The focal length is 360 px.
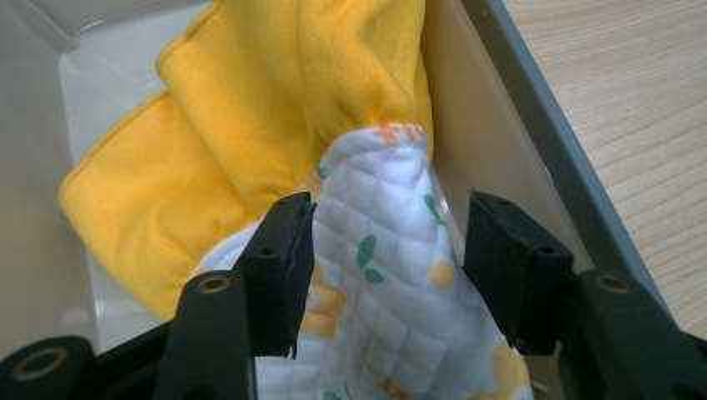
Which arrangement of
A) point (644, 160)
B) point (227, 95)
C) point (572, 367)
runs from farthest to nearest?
1. point (644, 160)
2. point (227, 95)
3. point (572, 367)

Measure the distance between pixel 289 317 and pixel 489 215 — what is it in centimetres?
4.8

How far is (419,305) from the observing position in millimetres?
93

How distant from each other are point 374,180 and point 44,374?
74 mm

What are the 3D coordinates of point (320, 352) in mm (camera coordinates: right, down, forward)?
(-12, 56, 134)

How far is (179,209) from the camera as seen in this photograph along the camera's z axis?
140 millimetres

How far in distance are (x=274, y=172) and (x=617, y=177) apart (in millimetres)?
179

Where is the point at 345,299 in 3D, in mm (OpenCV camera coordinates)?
(-3, 33, 119)

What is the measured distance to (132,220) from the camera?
14.4 cm

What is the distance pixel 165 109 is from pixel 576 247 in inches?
6.22

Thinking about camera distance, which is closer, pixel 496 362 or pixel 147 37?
pixel 496 362

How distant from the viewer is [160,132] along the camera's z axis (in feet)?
0.494

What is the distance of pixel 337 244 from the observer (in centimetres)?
11.7

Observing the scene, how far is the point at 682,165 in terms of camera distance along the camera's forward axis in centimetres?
19.3

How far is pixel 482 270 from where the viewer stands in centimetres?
8.4

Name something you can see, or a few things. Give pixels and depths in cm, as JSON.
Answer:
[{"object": "yellow cloth", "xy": [250, 125], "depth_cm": 13.5}, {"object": "bin wall", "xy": [491, 107], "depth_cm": 12.0}, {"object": "white quilted cloth", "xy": [376, 307], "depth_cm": 10.4}]

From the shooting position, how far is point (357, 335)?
11.4 centimetres

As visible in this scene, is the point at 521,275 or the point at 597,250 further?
the point at 597,250
